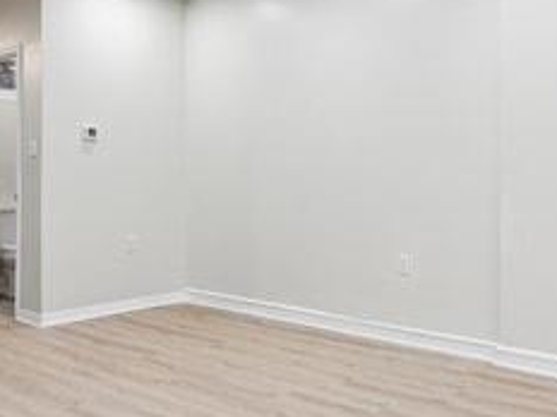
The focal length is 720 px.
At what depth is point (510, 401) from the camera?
344cm

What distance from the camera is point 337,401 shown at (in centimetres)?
360

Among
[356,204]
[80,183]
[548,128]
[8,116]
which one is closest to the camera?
[548,128]

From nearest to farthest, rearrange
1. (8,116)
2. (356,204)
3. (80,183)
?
(356,204), (80,183), (8,116)

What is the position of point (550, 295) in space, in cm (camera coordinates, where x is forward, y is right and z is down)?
(374, 150, 48)

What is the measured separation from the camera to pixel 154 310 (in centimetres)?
607

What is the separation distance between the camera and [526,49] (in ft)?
12.4

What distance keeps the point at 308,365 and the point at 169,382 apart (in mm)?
779

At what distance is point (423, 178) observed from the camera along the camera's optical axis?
444cm

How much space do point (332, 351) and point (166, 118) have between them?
8.74ft

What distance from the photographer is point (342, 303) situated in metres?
5.03

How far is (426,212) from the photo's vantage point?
14.5 ft

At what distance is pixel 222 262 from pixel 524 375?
2.86 meters

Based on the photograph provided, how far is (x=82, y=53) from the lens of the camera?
575cm

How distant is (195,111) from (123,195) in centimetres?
90

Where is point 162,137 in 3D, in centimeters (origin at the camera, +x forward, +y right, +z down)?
(622, -92, -61)

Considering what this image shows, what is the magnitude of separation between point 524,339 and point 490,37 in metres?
1.76

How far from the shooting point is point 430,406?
136 inches

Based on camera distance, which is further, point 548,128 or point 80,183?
point 80,183

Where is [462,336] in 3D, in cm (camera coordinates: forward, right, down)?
(429, 114, 78)

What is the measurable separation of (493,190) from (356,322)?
143 centimetres

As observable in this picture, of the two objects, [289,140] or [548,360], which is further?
[289,140]

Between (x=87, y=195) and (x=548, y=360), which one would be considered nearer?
(x=548, y=360)
